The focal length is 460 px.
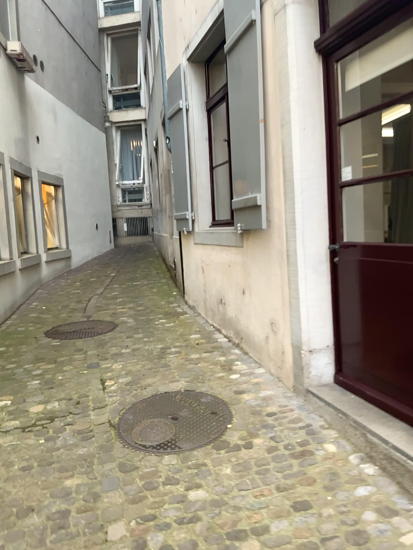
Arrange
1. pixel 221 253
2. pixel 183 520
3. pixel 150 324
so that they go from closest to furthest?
pixel 183 520 < pixel 221 253 < pixel 150 324

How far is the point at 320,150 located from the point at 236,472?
188 centimetres

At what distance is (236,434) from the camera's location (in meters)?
2.61

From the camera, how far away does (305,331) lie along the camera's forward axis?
114 inches

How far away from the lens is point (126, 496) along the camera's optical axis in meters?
2.16

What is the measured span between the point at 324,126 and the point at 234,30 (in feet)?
3.82

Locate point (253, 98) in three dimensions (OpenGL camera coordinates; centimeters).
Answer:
(33, 116, -312)

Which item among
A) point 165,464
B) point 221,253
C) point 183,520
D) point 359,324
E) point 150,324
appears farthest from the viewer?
point 150,324

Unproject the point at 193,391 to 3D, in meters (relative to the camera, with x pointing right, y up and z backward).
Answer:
(-0.08, -0.84, -3.18)

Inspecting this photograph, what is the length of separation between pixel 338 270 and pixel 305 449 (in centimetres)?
108

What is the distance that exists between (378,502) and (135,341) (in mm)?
2662

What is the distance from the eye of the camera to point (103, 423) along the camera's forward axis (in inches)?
111

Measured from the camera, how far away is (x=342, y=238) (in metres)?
2.83

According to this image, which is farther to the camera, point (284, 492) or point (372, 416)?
point (372, 416)

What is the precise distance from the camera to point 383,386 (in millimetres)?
2529

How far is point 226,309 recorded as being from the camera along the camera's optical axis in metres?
4.28

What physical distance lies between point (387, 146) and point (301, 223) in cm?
92

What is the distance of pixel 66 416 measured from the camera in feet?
9.57

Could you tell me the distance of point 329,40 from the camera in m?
2.63

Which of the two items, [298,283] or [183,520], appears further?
[298,283]

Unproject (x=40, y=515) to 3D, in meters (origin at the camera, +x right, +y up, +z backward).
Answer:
(-0.75, -1.12, -2.08)

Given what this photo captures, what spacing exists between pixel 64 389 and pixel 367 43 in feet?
9.68

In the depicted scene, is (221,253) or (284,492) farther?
(221,253)
